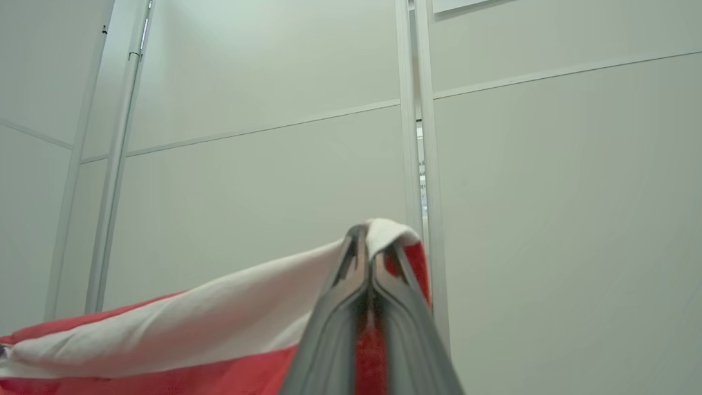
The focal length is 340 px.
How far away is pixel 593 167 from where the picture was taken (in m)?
0.559

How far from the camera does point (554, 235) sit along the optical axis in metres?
0.563

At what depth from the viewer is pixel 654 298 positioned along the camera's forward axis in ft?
1.677

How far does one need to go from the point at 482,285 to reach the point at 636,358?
0.253 metres

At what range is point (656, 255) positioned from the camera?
0.520 metres

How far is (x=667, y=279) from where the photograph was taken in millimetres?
510

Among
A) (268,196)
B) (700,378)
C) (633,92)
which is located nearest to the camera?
(700,378)

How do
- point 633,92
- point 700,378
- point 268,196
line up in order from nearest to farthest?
point 700,378
point 633,92
point 268,196

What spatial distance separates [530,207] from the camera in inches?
22.81

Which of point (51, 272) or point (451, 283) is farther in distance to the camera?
point (51, 272)

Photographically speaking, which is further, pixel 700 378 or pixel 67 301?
pixel 67 301

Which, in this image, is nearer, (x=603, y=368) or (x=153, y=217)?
(x=603, y=368)

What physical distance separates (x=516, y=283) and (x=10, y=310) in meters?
1.055

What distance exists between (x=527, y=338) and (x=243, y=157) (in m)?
0.687

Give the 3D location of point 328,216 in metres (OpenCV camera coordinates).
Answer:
(-0.047, 0.040, 0.705)

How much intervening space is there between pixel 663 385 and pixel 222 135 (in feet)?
3.191

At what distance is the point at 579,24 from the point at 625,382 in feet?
2.026

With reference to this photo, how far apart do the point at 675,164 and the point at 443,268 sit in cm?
40.8

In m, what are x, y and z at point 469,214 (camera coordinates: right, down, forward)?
(0.214, 0.030, 0.607)

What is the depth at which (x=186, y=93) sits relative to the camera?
0.912 metres

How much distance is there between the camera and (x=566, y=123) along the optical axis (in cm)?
58.5

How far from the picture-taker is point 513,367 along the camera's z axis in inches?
21.25

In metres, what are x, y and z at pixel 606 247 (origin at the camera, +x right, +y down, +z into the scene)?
(0.420, 0.083, 0.540)
